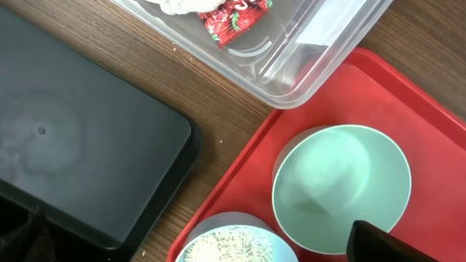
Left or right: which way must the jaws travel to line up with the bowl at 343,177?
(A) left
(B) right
(B) right
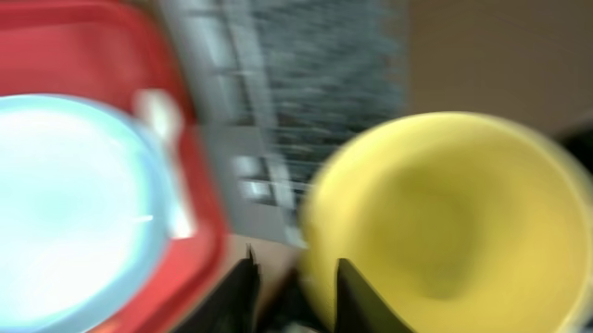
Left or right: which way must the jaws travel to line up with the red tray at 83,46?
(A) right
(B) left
(B) left
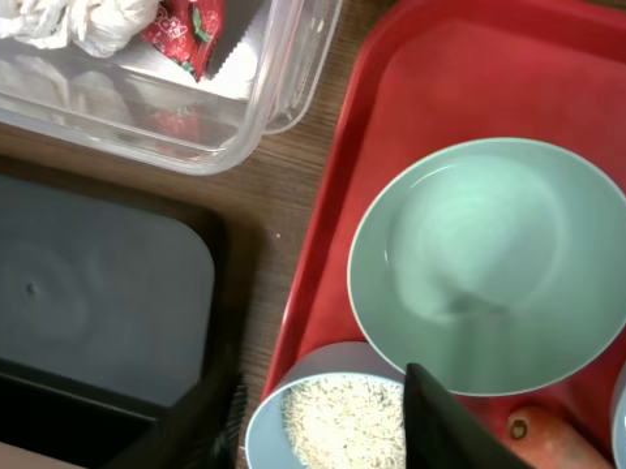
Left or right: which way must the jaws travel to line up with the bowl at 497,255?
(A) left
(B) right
(B) right
